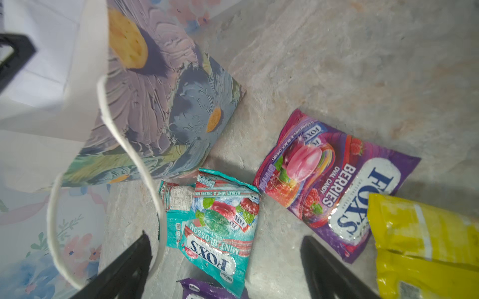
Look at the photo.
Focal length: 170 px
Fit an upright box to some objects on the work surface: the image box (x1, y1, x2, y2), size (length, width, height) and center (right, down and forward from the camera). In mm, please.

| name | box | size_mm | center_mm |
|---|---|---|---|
| teal candy packet | [179, 168, 260, 298] | [161, 123, 44] | [-31, 125, 292] |

